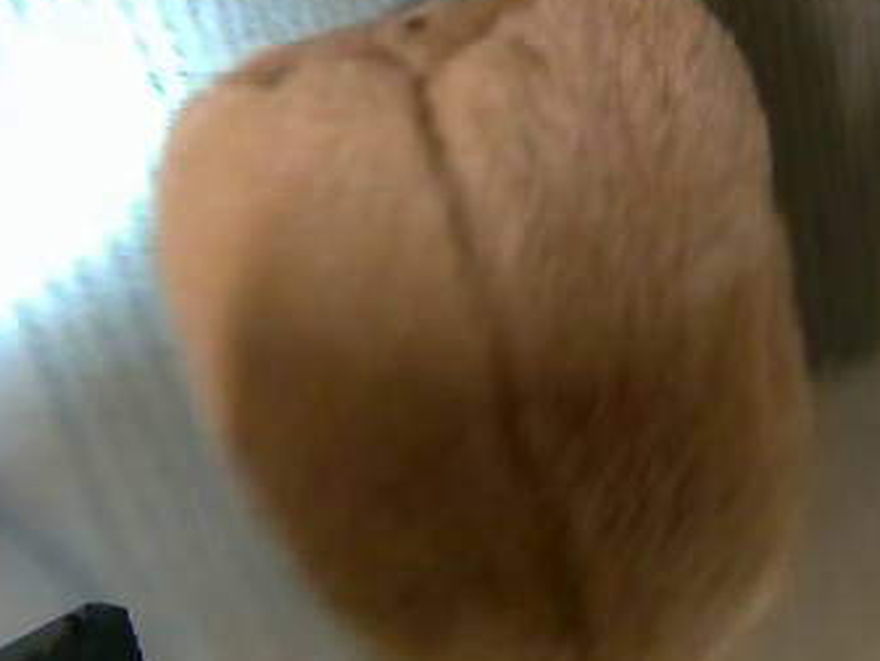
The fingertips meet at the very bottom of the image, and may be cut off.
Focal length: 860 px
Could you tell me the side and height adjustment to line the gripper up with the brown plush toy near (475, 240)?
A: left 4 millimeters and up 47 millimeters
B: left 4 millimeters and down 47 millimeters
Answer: A
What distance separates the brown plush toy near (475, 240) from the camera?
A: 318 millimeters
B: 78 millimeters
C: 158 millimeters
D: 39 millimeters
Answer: B
